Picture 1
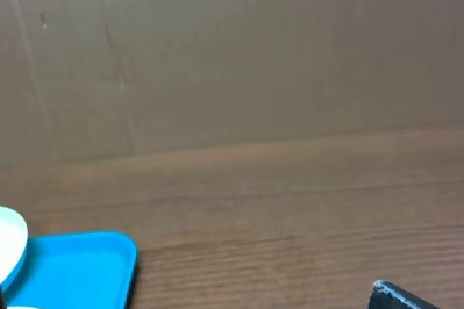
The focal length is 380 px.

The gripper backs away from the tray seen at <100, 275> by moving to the right.
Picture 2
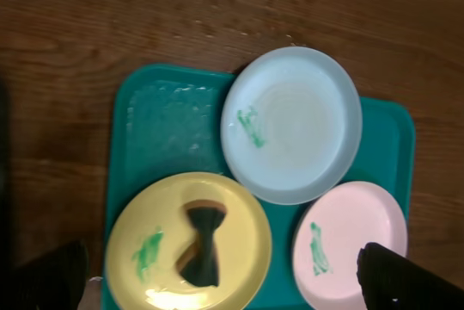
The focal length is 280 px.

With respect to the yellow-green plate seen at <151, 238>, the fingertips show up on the right side of the frame.
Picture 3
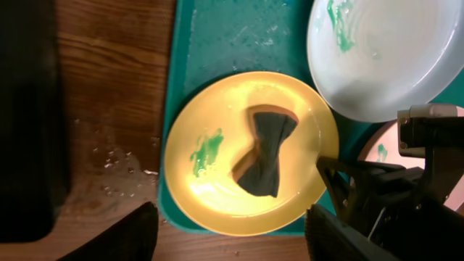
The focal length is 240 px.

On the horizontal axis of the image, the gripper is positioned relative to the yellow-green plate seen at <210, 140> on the right.
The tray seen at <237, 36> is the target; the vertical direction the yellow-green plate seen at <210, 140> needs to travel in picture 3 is up.
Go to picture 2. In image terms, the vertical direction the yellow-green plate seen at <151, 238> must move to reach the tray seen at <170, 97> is up.
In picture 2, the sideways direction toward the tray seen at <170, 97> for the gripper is left.
